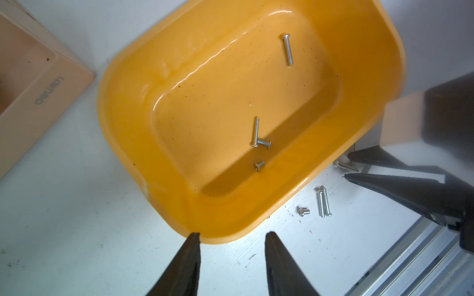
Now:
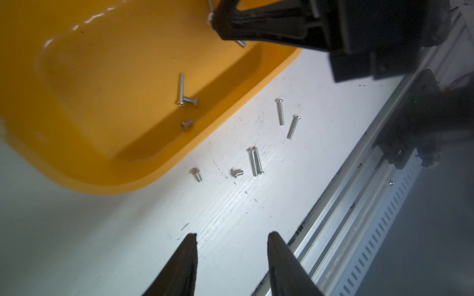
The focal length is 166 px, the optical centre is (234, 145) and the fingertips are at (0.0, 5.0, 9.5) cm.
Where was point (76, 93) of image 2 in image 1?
[174, 139]
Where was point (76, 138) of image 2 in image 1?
[175, 177]
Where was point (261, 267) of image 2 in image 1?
out of view
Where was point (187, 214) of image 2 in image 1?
[254, 245]
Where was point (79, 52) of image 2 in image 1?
[177, 104]
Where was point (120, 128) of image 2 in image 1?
[204, 167]
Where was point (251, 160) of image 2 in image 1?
[318, 200]
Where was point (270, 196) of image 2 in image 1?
[335, 238]
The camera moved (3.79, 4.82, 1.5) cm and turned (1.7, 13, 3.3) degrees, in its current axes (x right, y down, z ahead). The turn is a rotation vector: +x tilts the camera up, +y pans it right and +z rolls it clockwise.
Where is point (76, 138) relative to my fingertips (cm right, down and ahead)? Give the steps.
Match in image 1: (175, 177)
Lens distortion: small
Without the rotation = (175, 177) rotated by (-1.7, -13, -3.3) degrees = (130, 191)
Shift in x = 130 − 76 = 54 px
Pixels from centre = 130 − 234 = -104 px
Depth = (focal length × move right − pixels from centre × move ahead) / shift = (166 × 3.79 − (-104) × 1.5) / 54 = (629.14 − (-156)) / 54 = 785.14 / 54 = 14.5 cm
Right of the camera = (x − centre x) × depth / focal length = (76 − 234) × 14.5 / 166 = -13.8 cm
Down from the camera = (y − centre y) × depth / focal length = (138 − 145) × 14.5 / 166 = -0.6 cm
From the fingertips = (right, down, depth) − fingertips = (-13.8, -0.6, 14.5) − (0.0, 5.0, 9.5) = (-13.8, -5.6, 5.0) cm
Would the fingertips close on that exact spot? no
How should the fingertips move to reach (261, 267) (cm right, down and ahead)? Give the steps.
Match in image 1: out of view, so can't triangulate
Estimated depth ≈ 20.9 cm
Right of the camera ≈ 3.4 cm
Down from the camera ≈ 14.3 cm
From the fingertips = (right, down, depth) − fingertips = (3.4, 14.3, 20.9) − (0.0, 5.0, 9.5) = (3.4, 9.3, 11.4) cm
Would the fingertips close on that exact spot? no
